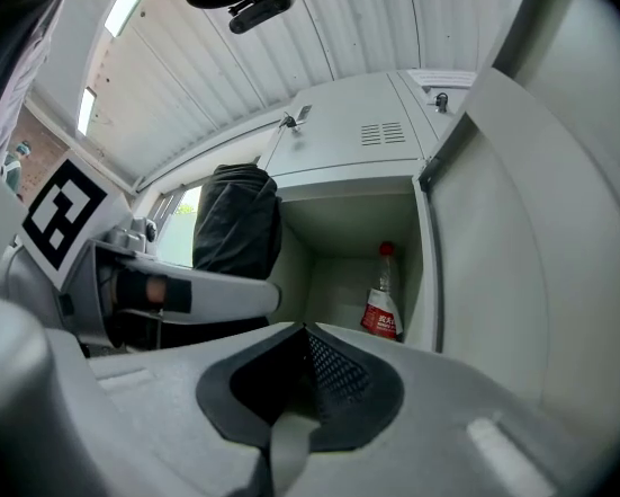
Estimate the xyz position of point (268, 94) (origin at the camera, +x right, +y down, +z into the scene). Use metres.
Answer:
(-0.396, -1.457, 1.236)

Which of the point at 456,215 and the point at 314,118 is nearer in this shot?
the point at 456,215

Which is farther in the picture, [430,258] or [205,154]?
[205,154]

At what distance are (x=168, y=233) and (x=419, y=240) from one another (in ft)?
8.995

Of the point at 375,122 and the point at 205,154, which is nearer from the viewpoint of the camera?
the point at 375,122

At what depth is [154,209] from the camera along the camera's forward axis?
98.11 inches

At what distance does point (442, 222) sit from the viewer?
0.469 ft

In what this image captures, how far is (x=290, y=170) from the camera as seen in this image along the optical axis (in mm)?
262

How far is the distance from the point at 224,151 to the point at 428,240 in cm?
208.6

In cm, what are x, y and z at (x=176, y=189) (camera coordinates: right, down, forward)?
(-232.7, -99.4, 239.9)

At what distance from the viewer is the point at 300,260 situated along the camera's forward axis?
512 mm

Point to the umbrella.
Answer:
(237,223)

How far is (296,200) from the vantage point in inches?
10.39

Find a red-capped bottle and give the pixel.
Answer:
(380, 294)

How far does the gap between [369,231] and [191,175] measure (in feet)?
8.772

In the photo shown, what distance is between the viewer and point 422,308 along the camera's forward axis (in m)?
0.209

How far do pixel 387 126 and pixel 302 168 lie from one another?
0.162 metres

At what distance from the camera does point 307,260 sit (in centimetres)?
55.6

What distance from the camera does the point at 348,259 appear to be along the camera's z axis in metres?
0.587
